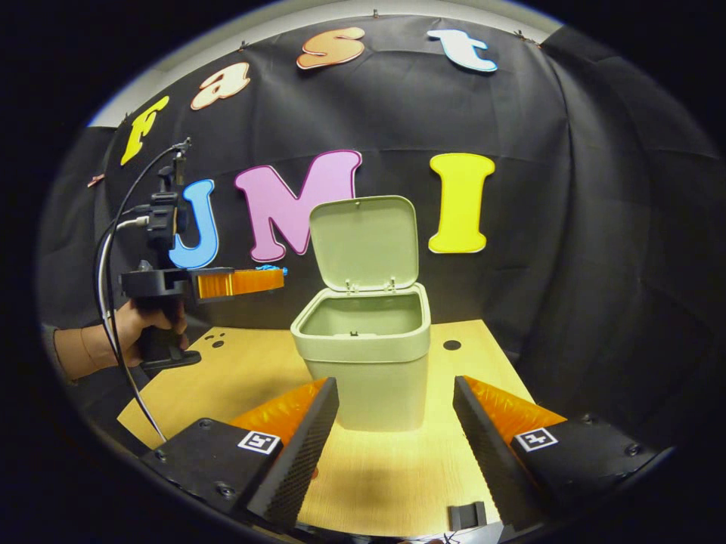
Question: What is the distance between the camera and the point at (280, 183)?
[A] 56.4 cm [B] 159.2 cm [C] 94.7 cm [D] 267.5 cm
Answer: [A]

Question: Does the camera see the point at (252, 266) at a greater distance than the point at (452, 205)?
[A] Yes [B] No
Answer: [A]

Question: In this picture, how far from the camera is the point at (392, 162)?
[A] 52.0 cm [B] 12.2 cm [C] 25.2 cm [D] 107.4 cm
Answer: [A]

